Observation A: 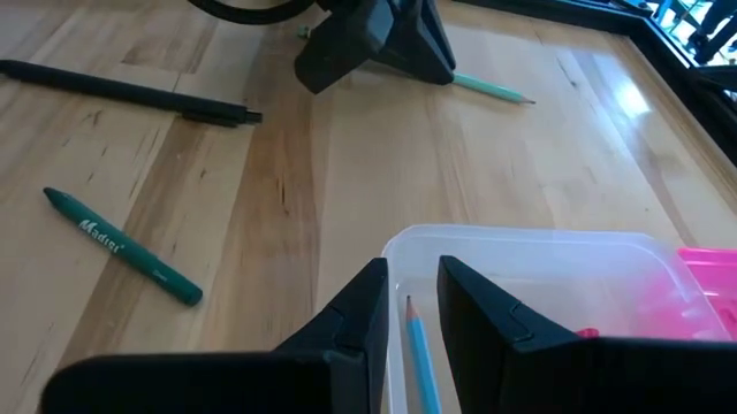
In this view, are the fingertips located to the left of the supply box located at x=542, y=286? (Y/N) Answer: Y.
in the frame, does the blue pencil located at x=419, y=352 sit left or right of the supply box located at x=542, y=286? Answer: left
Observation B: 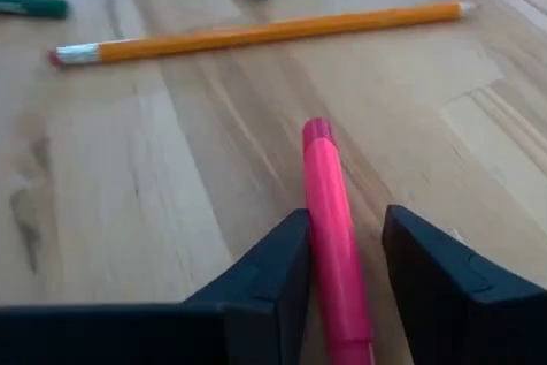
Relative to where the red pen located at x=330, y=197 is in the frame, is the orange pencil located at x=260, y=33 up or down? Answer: up
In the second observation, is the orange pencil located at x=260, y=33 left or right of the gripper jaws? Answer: left
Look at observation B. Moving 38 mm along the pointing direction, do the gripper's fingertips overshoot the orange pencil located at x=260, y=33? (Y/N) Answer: N.
